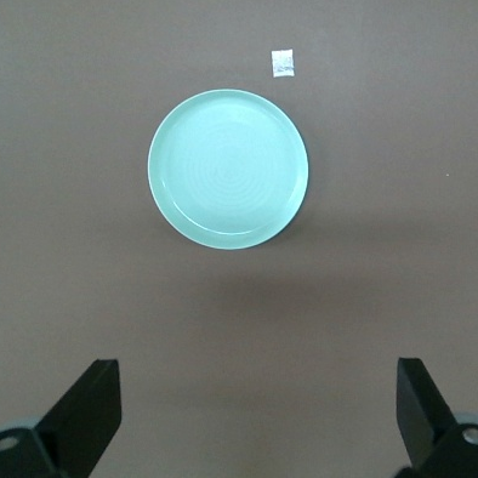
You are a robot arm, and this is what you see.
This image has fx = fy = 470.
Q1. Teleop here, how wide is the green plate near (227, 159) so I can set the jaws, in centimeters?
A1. 18.3 cm

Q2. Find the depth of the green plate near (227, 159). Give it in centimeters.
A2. 55.0 cm

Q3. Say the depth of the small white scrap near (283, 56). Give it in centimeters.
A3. 53.4 cm

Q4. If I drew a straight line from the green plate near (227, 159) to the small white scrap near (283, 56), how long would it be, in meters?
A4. 0.134 m

